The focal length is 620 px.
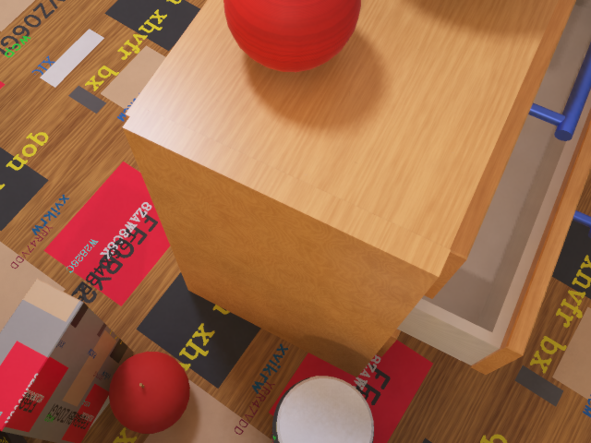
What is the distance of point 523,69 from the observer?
0.358m

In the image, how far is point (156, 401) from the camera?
510mm

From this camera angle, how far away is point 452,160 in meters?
0.333

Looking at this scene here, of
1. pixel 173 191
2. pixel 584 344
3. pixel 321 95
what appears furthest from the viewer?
pixel 584 344

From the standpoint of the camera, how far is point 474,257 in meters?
0.515

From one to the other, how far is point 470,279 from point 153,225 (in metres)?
0.318

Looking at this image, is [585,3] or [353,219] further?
[585,3]

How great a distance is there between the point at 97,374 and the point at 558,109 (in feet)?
1.537

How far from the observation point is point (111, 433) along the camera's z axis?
557 mm

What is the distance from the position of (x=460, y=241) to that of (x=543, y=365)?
1.071 ft

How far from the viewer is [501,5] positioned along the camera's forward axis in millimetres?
376

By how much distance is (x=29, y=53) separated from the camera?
0.716 m

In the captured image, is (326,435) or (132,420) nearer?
(326,435)

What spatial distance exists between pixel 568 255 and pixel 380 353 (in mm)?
230

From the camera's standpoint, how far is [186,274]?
0.557 metres

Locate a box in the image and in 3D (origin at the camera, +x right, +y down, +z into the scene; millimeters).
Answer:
(46,369), at (-168, 100, 414)

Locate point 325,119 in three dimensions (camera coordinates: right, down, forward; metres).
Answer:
(0.016, -0.056, 0.340)

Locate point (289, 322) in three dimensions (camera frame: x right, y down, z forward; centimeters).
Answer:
(-0.5, 8.6, 52.8)
